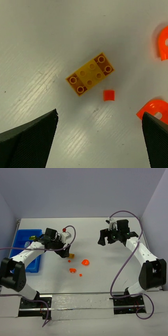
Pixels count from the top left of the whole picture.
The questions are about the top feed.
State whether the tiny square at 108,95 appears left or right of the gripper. right
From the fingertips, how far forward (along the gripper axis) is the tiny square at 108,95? 7.1 centimetres
